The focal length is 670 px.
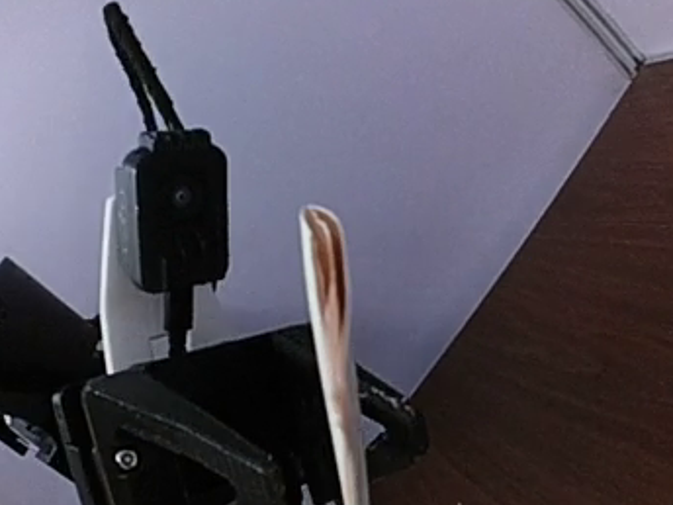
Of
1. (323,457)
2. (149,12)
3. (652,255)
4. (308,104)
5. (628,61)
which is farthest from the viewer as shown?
(628,61)

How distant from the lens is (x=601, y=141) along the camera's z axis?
0.794 meters

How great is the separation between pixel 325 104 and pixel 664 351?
1.551 ft

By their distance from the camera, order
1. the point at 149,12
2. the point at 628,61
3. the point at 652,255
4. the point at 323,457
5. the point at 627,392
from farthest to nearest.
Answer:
the point at 628,61 → the point at 149,12 → the point at 652,255 → the point at 627,392 → the point at 323,457

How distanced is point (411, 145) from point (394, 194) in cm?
6.5

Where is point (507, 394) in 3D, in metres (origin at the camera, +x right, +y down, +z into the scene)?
(0.168, 0.140, 0.630)

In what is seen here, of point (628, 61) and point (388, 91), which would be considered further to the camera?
point (628, 61)

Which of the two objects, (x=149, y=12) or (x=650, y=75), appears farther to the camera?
(x=650, y=75)

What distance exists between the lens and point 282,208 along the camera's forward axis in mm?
770

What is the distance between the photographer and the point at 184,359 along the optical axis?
0.712ft

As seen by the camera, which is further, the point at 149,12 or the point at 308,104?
the point at 308,104

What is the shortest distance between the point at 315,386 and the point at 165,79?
1.918 feet

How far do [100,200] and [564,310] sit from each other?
0.509 metres

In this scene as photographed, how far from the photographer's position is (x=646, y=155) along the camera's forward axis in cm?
68.8

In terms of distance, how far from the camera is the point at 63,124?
0.689 meters

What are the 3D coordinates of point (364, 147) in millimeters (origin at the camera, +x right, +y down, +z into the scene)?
(34, -126, 793)

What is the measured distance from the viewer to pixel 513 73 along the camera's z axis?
0.845 m

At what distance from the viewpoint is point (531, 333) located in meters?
0.665

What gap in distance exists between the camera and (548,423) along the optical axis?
1.812 feet

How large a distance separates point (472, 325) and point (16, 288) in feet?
1.928

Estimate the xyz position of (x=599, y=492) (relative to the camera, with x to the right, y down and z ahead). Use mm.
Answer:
(198, 181, 452)

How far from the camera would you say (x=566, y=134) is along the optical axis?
0.876 m

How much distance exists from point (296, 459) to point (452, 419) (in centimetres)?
47.4
